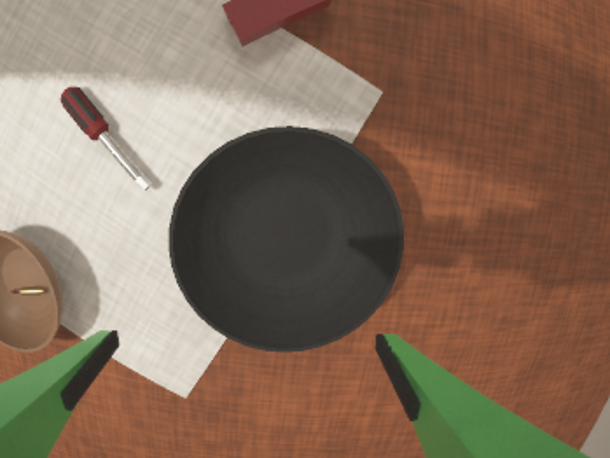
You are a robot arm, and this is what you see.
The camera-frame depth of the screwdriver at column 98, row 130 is 0.236m.
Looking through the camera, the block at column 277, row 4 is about 0.222m away.
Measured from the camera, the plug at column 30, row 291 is 0.266m away.
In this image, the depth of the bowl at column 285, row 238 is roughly 0.281m.
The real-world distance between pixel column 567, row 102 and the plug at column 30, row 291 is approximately 0.508m.
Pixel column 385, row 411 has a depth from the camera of 0.341m.
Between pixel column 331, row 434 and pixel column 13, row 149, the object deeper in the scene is pixel column 331, row 434.
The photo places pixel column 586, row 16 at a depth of 0.265m.
